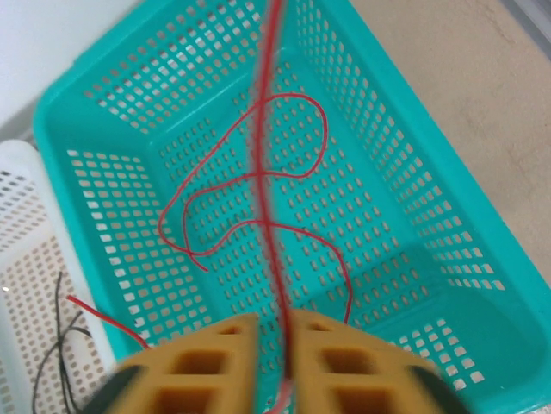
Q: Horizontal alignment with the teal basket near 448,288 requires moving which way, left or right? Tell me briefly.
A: The teal basket near 448,288? right.
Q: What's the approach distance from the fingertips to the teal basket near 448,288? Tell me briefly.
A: Approx. 141 millimetres.
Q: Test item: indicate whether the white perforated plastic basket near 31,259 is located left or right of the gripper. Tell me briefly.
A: Left, that's it.
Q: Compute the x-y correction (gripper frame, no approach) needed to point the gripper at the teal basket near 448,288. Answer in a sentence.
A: It's 136 millimetres right and 106 millimetres down in the gripper's frame.
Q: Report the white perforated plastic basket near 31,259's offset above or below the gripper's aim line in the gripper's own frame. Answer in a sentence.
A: Move the gripper 169 millimetres down.
